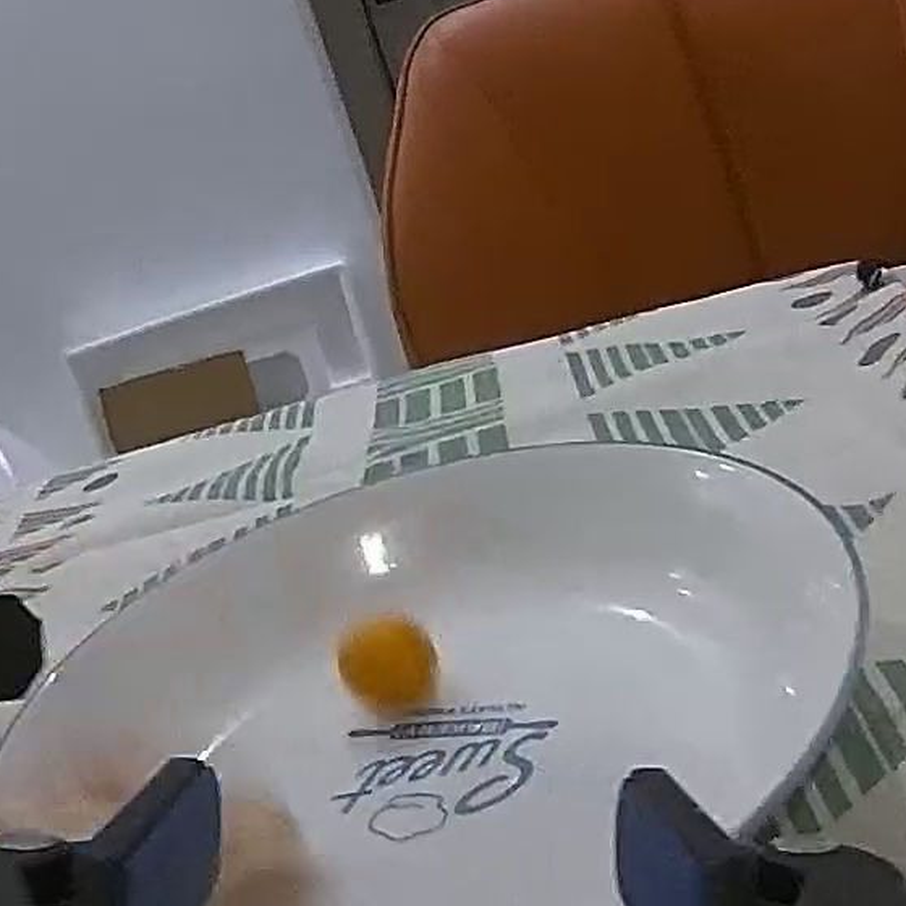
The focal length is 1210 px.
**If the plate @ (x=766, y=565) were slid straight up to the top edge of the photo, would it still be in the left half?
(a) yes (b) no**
b

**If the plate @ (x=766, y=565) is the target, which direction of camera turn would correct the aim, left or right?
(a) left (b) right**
b

